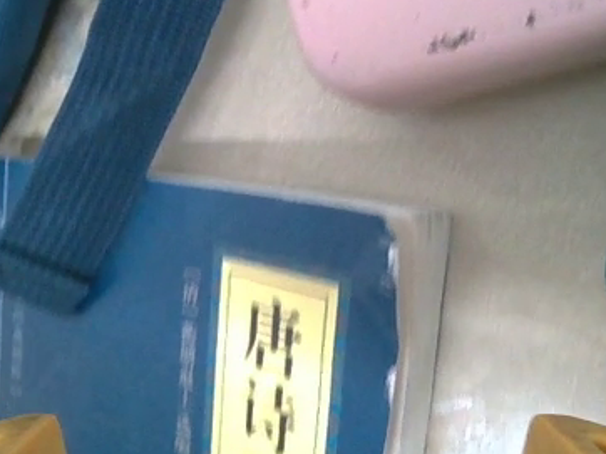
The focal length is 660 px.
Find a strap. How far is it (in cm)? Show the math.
Position in the image: (128, 62)
Opposite edges: (85, 46), (187, 84)
Size in the image = √((187 − 85)² + (84 − 46)²) = 109 px
Actual size ≈ 2.5 cm
Distance = focal length × actual size / size in the image = 660 × 2.5 / 109 = 15.1 cm
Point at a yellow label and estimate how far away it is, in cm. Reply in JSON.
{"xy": [273, 439], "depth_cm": 14.1}
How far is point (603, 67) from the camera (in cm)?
11.5
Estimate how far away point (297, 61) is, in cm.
14.5
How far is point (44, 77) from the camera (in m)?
0.186
